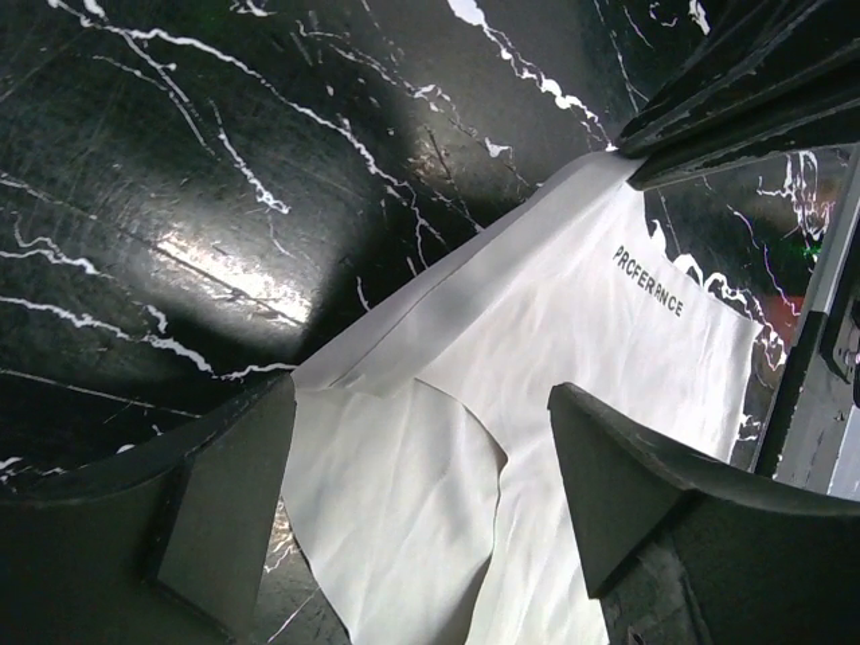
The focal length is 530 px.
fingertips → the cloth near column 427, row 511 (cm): 7
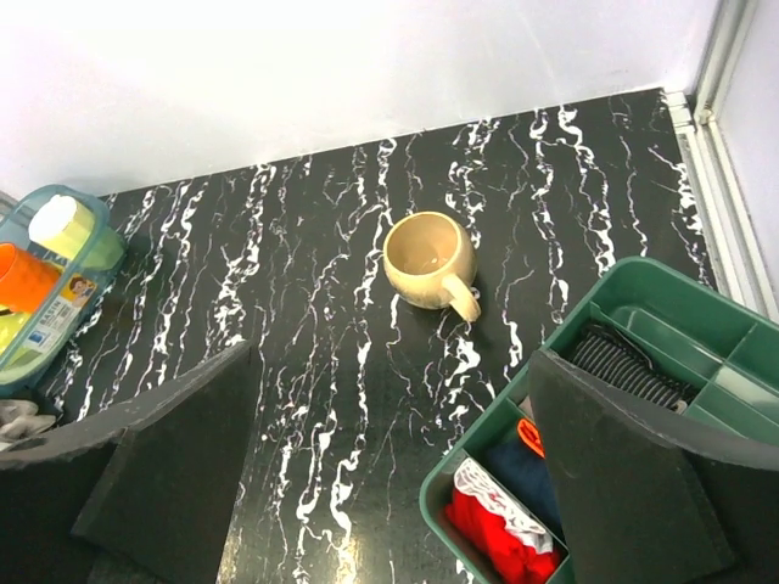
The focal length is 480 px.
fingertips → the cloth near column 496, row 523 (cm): 31
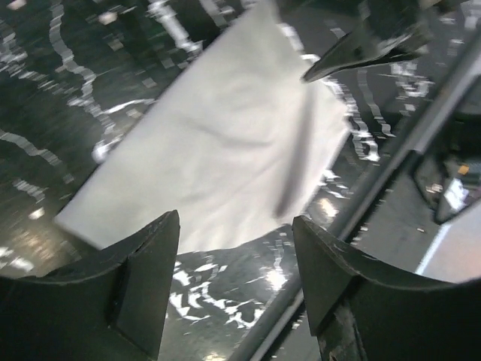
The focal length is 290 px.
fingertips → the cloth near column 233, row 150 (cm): 10
